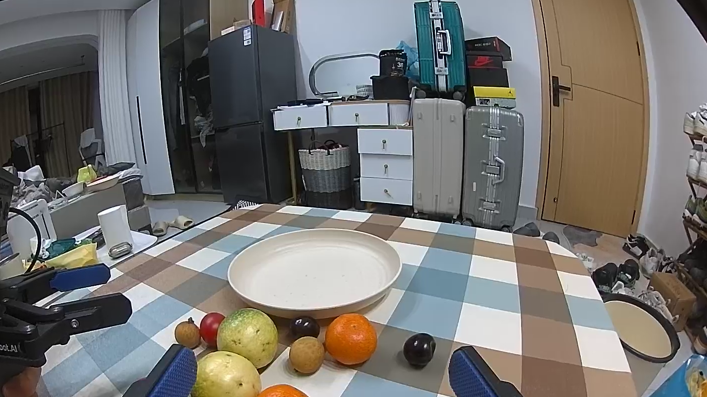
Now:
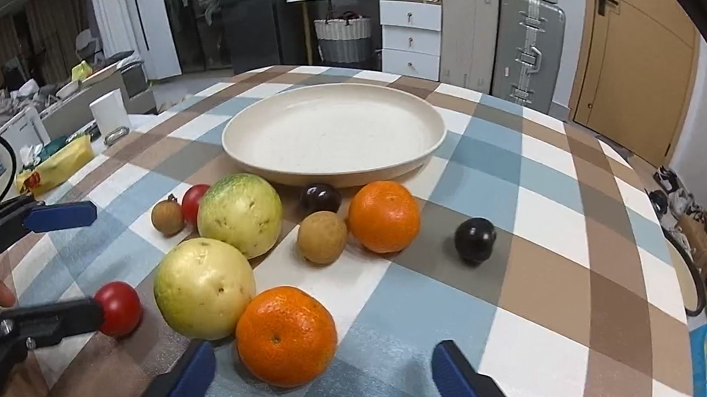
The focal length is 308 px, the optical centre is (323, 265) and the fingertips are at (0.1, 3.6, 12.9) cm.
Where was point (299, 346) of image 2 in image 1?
out of view
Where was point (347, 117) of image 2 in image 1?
[325, 259]
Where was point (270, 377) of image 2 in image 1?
out of view
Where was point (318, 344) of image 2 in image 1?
out of view
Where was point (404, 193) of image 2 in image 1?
[364, 321]
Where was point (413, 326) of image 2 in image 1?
out of view
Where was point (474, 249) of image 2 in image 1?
[417, 356]
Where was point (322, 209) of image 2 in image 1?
[306, 335]
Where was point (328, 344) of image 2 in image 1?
out of view
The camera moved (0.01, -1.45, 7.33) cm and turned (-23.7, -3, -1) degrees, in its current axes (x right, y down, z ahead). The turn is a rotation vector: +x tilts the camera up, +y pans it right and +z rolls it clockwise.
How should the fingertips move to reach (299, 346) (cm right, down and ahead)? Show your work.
Match in image 1: out of view, so can't triangulate
Estimated depth: about 11.7 cm
Right of the camera = (x - centre x) * depth / focal length = (299 - 323) * 11.7 / 308 = -0.9 cm
Down from the camera = (y - centre y) * depth / focal length = (346 - 265) * 11.7 / 308 = 3.1 cm
Offset = (right, down, depth) - fingertips = (-0.9, 3.1, 11.7) - (0.1, 3.6, 12.9) = (-1.0, -0.5, -1.2) cm
Is that point where the fingertips would close? yes
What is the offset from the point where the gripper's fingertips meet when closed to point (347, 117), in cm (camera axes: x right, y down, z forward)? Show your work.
Match in image 1: (325, 259)
Lens distortion: small
Without the rotation = (325, 259) rotated by (23.7, 3, 1) degrees = (344, 123)
Parallax in y = 123 - 117 = 6 px, too small to triangulate
Estimated depth: about 30.6 cm
Right of the camera: about 2.6 cm
Down from the camera: about -16.1 cm
Offset = (right, down, depth) - fingertips = (2.6, -16.1, 30.6) - (0.1, 3.6, 12.9) = (2.5, -19.7, 17.7) cm
Is that point where the fingertips would close? no
